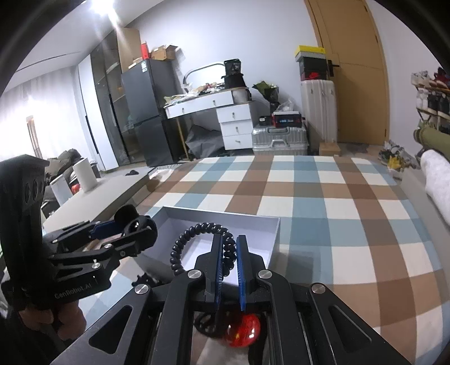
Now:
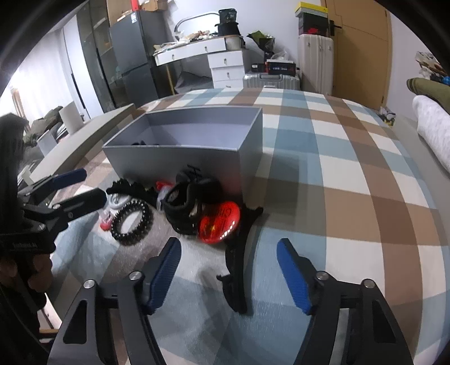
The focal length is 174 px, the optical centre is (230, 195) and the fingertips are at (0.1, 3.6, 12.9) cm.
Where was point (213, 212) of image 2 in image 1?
[236, 321]
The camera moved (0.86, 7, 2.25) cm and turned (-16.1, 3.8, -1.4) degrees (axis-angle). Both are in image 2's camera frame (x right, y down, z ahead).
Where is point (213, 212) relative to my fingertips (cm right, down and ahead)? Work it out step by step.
Match in image 1: (236, 321)
Lens distortion: too large to triangulate
Depth by eye: about 15.1 cm
Right of the camera = (x - centre x) * depth / focal length = (213 - 230) * 15.1 / 174 = -1.5 cm
Down from the camera = (y - centre y) * depth / focal length = (212 - 195) * 15.1 / 174 = 1.5 cm
From the fingertips = (right, down, depth) - fingertips = (-1.5, 1.5, 15.1) - (0.1, 3.6, 12.9) = (-1.6, -2.1, 2.2) cm
Is that point where the fingertips would close? no
